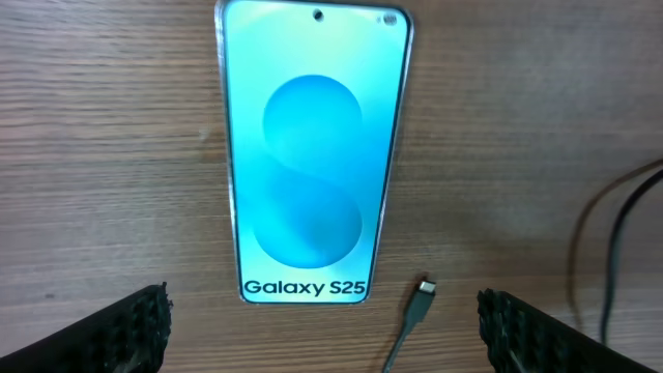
Sideways adjustment for the phone at (314, 56)? Reply in plain English.

Compared with the fingertips, the phone at (314, 56) sits off to the side by 6 millimetres left.

Along the gripper's own up/down axis, how far is the phone at (314, 56) from the gripper's pointing line? Reply in plain English.

The TCP, moving up or down in the tool frame to center on the phone at (314, 56), needs to go 61 millimetres up.

Distance the end effector must still advance to come level with the phone at (314, 56)? Reply in plain English.

In the pointing direction, the distance still to close between the jaws and the phone at (314, 56) is 66 millimetres.

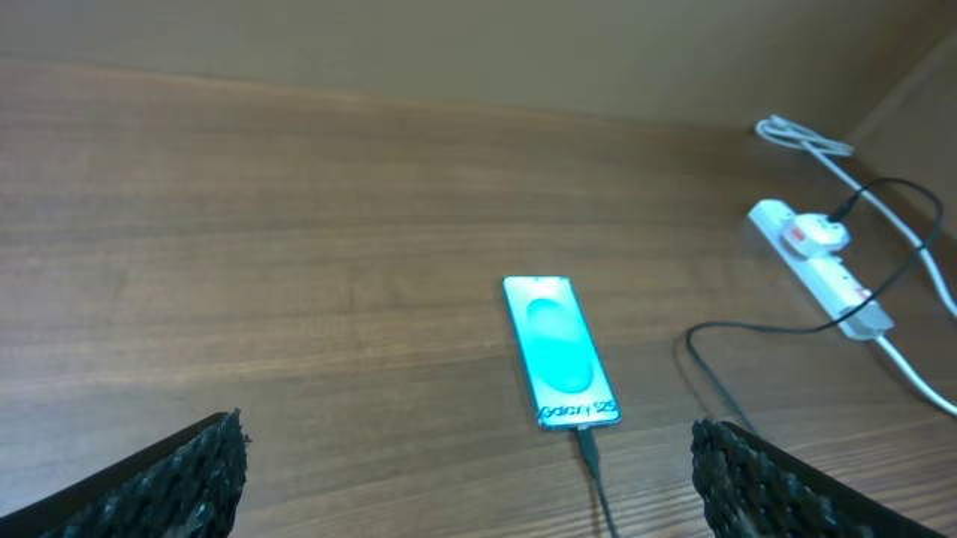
Sideways adjustment for the phone at (576, 404)? Reply in plain English.

Compared with the fingertips, the phone at (576, 404) sits off to the side by 76 millimetres right.

Distance the end effector must still advance to come level with the phone at (576, 404)? Reply in plain English.

In the pointing direction, the distance still to close between the jaws and the phone at (576, 404) is 223 millimetres.

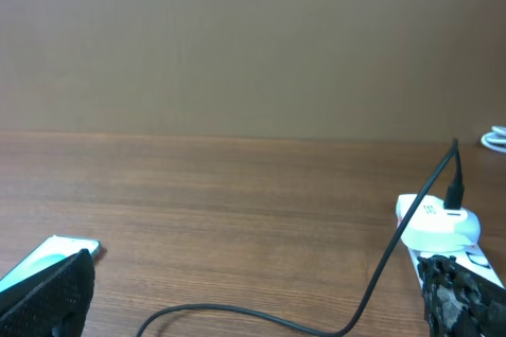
Sideways adjustment for the phone at (58, 247)? Reply in plain English.

Compared with the fingertips, the phone at (58, 247) sits off to the side by 221 millimetres left.

Distance the end effector must still advance to come level with the phone at (58, 247)? Reply in plain English.

In the pointing direction, the distance still to close between the jaws and the phone at (58, 247) is 220 millimetres.

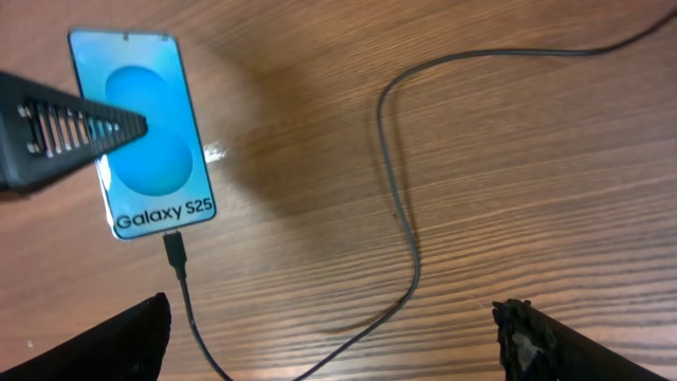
Sideways adjustment for the phone at (153, 176)? Reply in plain English.

Compared with the fingertips, the phone at (153, 176) sits off to the side by 131 millimetres left.

Distance the end effector must still advance to come level with the phone at (153, 176)? Reply in plain English.

In the pointing direction, the distance still to close between the jaws and the phone at (153, 176) is 154 millimetres.

